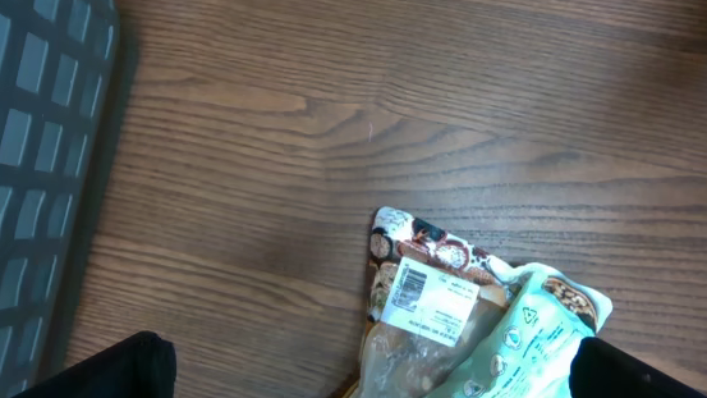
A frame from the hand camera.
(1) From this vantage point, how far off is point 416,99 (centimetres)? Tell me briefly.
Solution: Maybe 28.4 cm.
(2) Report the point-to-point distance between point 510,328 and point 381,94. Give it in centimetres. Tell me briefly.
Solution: About 17.0 cm apart.
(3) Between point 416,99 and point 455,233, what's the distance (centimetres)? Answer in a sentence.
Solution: It's about 9.5 cm.
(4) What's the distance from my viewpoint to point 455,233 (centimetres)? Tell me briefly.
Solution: Looks like 27.3 cm.
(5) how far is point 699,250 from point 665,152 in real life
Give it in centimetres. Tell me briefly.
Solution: 6.7 cm
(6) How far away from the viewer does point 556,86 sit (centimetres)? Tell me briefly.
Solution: Somewhere near 27.7 cm.
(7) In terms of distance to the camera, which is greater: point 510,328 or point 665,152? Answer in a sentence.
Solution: Point 665,152 lies farther out.
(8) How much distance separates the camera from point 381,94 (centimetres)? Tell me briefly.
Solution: Approximately 28.6 cm.
